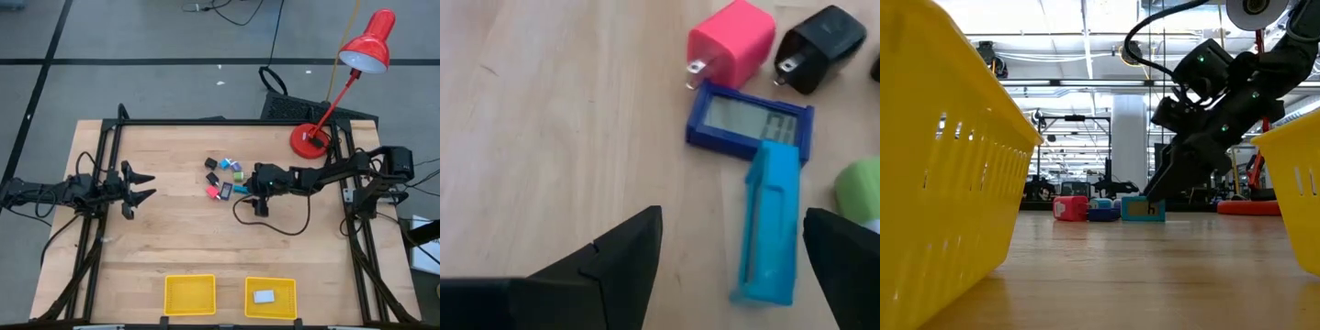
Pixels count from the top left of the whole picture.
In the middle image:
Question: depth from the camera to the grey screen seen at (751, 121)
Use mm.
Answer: about 154 mm

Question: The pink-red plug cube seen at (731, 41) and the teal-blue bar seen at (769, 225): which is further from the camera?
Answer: the pink-red plug cube

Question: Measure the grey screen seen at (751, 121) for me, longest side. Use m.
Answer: about 0.05 m

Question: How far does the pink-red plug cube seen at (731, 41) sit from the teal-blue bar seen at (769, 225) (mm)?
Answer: about 94 mm

